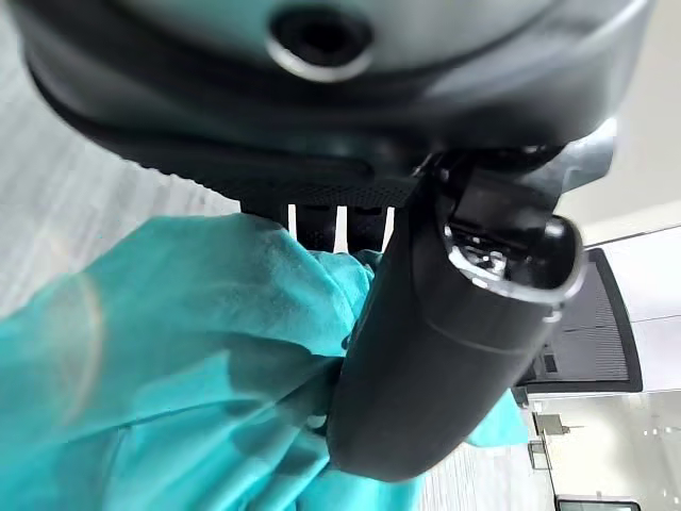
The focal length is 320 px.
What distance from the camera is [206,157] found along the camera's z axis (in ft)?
0.198

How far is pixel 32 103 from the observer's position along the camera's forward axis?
2.081 ft

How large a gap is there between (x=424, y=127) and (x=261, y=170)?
3.3 centimetres

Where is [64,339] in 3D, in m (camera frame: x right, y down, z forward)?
(-0.111, 0.027, 0.123)

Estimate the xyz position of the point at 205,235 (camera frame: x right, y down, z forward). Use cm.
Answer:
(-6.0, -1.3, 12.9)

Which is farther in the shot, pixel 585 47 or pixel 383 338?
pixel 383 338

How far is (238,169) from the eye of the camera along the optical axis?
6.5 cm

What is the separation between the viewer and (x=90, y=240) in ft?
2.153

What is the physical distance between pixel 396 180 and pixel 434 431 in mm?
60

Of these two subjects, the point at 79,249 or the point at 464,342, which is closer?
the point at 464,342

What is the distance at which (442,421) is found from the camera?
0.249 feet

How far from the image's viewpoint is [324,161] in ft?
0.199

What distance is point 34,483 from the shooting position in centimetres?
9.9

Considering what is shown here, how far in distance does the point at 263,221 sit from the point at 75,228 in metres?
0.744

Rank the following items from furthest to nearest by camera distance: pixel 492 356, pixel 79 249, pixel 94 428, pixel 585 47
pixel 79 249 → pixel 94 428 → pixel 492 356 → pixel 585 47

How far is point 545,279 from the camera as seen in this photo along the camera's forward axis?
0.062 meters

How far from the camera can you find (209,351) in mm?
108

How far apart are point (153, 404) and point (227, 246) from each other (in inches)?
2.29

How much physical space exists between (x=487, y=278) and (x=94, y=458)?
0.134 m

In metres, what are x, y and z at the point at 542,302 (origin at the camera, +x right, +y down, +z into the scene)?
(0.033, 0.006, 0.056)

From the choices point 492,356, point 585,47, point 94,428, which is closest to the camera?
point 585,47

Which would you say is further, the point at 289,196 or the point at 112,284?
the point at 112,284

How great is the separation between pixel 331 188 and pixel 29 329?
13.7 centimetres
